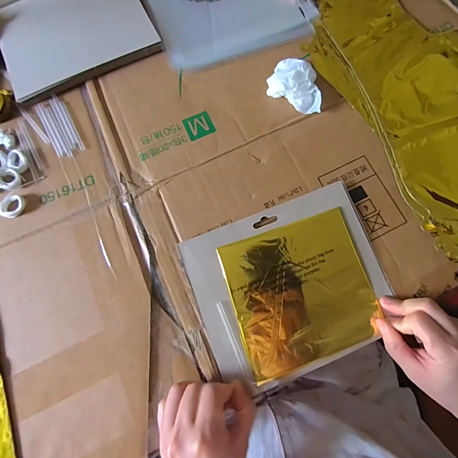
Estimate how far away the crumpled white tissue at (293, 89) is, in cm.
36.9
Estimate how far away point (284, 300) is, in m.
0.303
